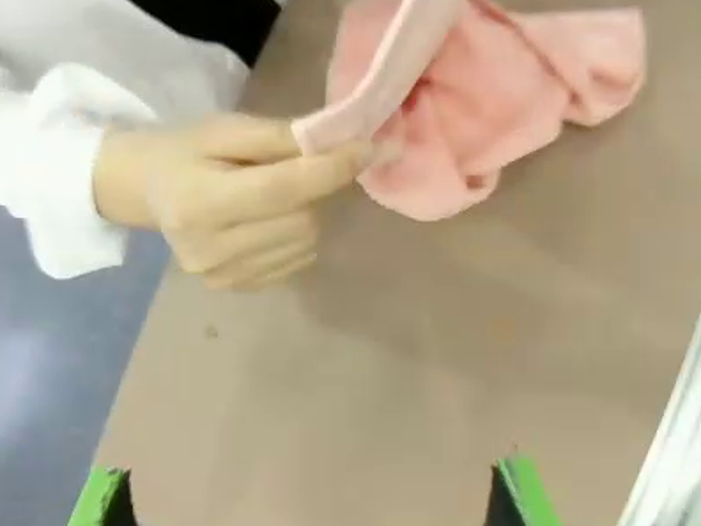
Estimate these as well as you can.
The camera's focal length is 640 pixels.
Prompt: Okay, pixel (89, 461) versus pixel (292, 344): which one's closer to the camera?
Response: Pretty sure it's pixel (292, 344).

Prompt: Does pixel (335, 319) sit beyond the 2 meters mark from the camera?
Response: Nope.

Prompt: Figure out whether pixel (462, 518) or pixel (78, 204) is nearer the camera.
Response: Pixel (78, 204), by the look of it.

